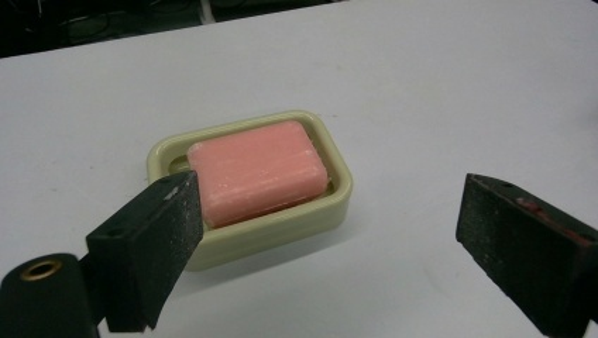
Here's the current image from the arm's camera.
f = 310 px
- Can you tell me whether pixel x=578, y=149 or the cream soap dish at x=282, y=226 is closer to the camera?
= cream soap dish at x=282, y=226
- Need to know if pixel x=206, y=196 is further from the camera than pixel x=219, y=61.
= nope
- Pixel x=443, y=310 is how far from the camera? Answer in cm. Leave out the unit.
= 18.2
